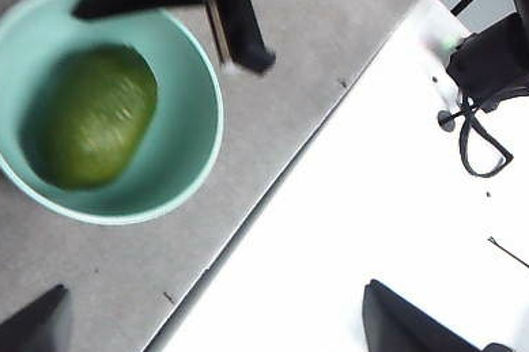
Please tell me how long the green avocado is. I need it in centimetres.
7.7 centimetres
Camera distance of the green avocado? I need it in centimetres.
32.2 centimetres
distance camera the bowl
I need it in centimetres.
31.9 centimetres
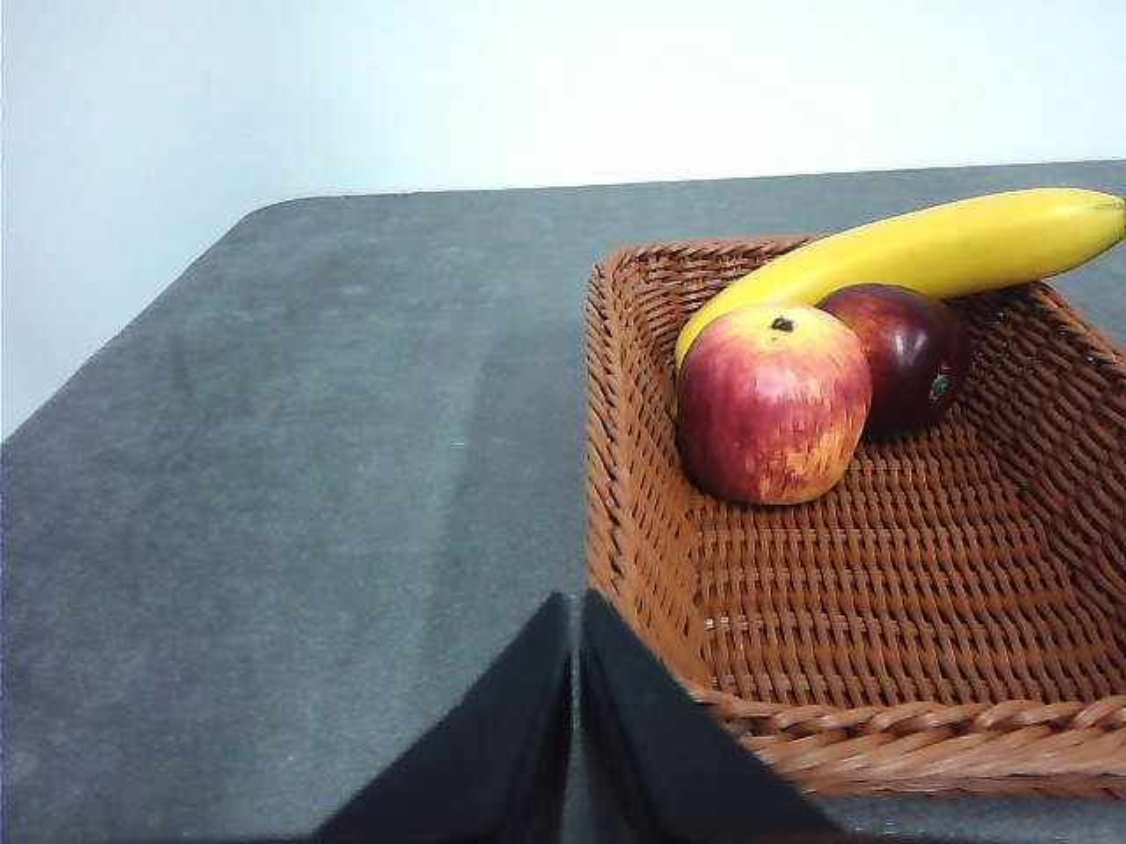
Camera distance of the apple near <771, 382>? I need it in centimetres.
27.2 centimetres
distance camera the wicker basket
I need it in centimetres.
25.7 centimetres
